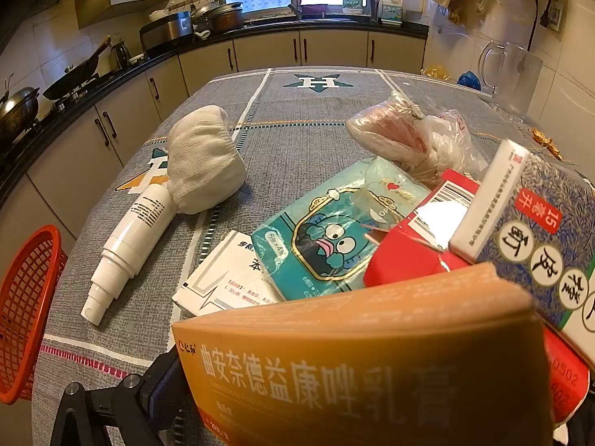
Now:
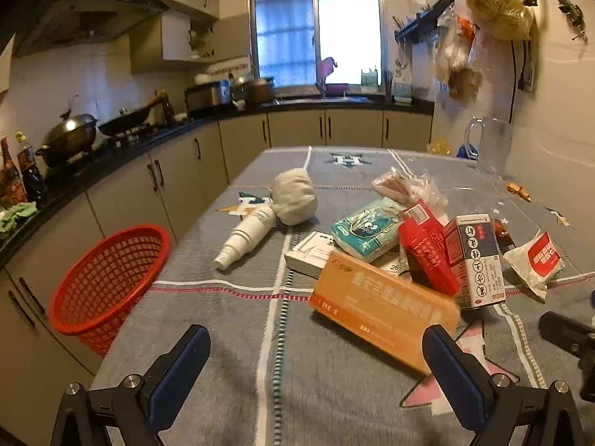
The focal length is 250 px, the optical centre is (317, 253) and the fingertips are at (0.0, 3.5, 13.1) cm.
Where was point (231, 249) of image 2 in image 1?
[98, 288]
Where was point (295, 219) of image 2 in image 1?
[203, 203]
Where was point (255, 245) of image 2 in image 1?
[142, 263]
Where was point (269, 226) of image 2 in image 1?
[165, 220]
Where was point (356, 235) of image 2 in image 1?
[305, 264]
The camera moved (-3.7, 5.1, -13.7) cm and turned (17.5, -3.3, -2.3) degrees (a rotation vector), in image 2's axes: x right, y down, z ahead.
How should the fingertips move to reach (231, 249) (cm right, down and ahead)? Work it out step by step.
In image 1: (98, 288)
Lens distortion: too large to triangulate
Depth by eye ≈ 23.7 cm
Right of the camera ≈ -8.4 cm
Down from the camera ≈ -0.5 cm
From the fingertips = (right, down, depth) − fingertips = (-8.4, -0.5, 23.7) − (0.0, 3.5, 13.1) = (-8.4, -4.0, 10.6) cm
Between the fingers? no
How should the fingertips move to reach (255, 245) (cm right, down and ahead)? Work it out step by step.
In image 1: (142, 263)
Lens distortion: too large to triangulate
Depth by eye ≈ 26.5 cm
Right of the camera = (x − centre x) × depth / focal length = (255 − 317) × 26.5 / 250 = -6.6 cm
Down from the camera = (y − centre y) × depth / focal length = (245 − 253) × 26.5 / 250 = -0.8 cm
From the fingertips = (right, down, depth) − fingertips = (-6.6, -0.8, 26.5) − (0.0, 3.5, 13.1) = (-6.6, -4.3, 13.4) cm
Between the fingers? no
